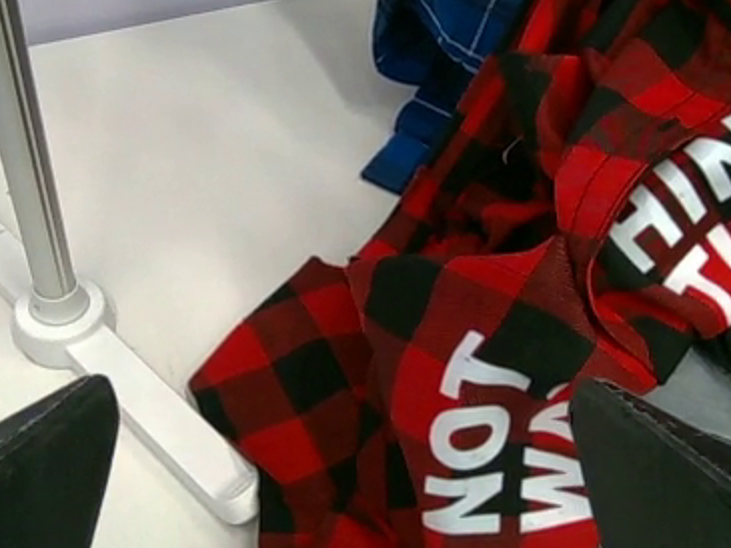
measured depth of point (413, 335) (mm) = 350
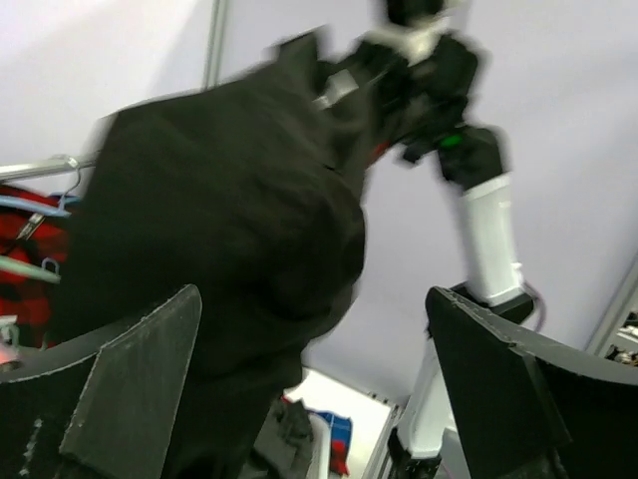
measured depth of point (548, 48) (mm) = 724
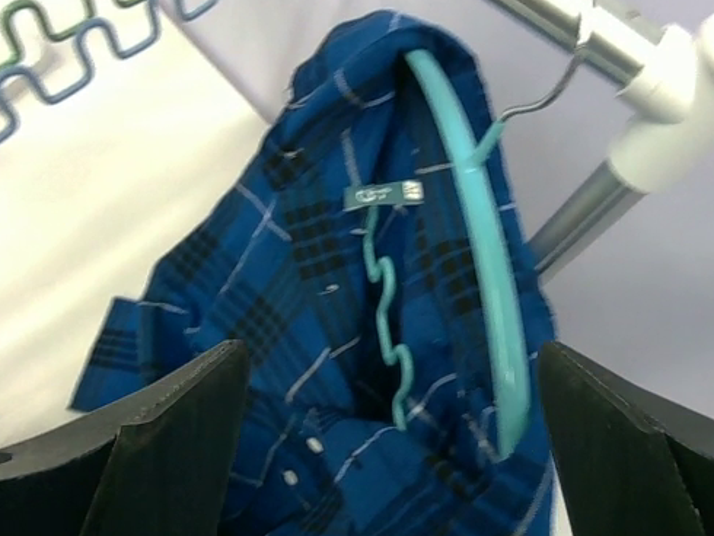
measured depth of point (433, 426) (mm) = 254
